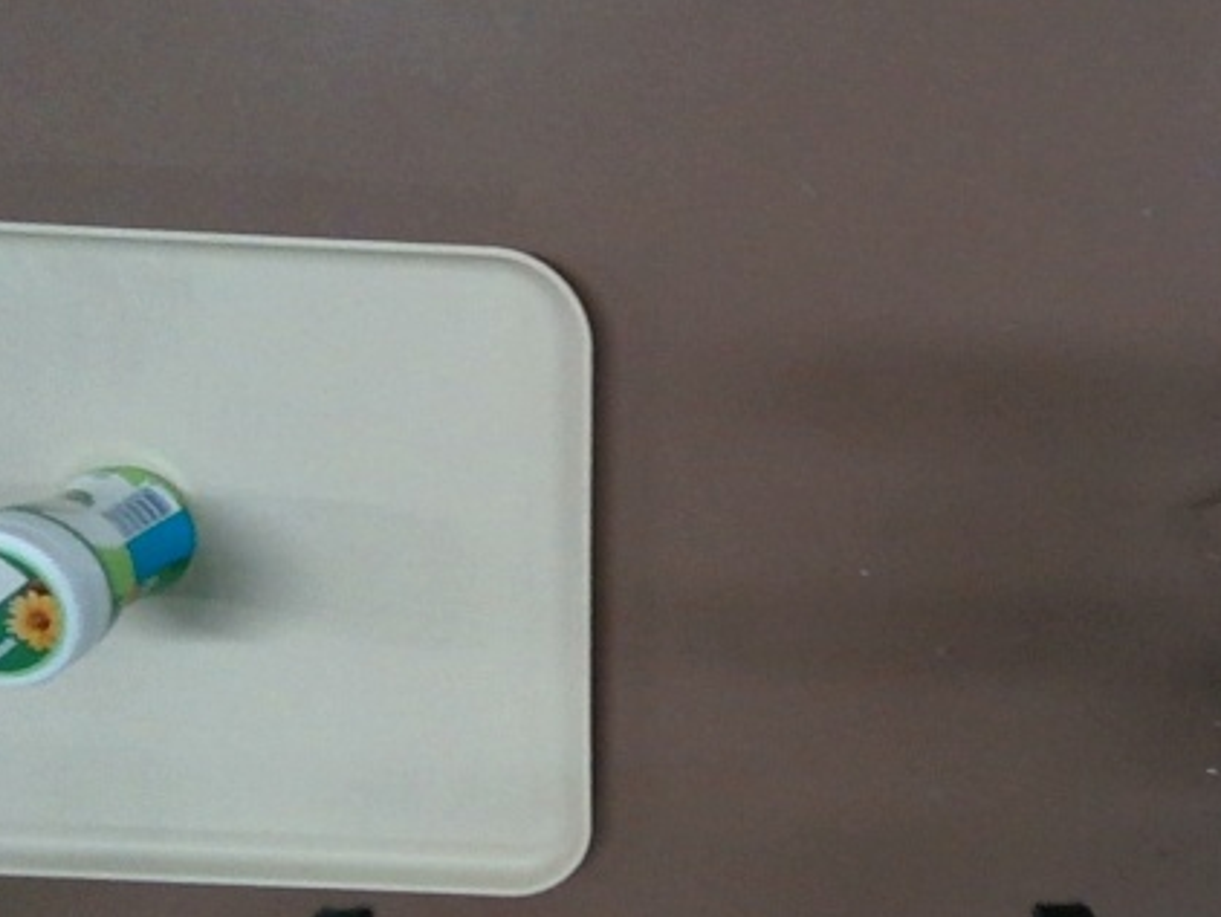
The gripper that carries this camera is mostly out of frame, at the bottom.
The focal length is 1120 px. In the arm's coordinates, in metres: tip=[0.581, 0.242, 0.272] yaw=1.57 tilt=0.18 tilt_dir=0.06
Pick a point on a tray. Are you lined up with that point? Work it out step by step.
Tray: at (392, 386)
Where the gripper would land: (747, 448)
Gap right in the picture ≈ -0.131 m
Gap up in the picture ≈ 0.028 m
Picture right, in the arm's axes = (cos(yaw), sin(yaw)) = (cos(1.57), sin(1.57)) = (0.001, 1.000)
Picture up, in the arm's axes = (-sin(yaw), cos(yaw)) = (-1.000, 0.001)
Move = gap right × picture right + gap up × picture up = -0.131 × (0.001, 1.000) + 0.028 × (-1.000, 0.001) = (-0.028, -0.131) m
Goal = tip + move = (0.581, 0.242) + (-0.028, -0.131) = (0.553, 0.111) m
Distance to move = √((-0.028)² + (-0.131)²) = 0.134 m
Lined up (within 0.02 m)? 0.134 ≥ 0.02, so no
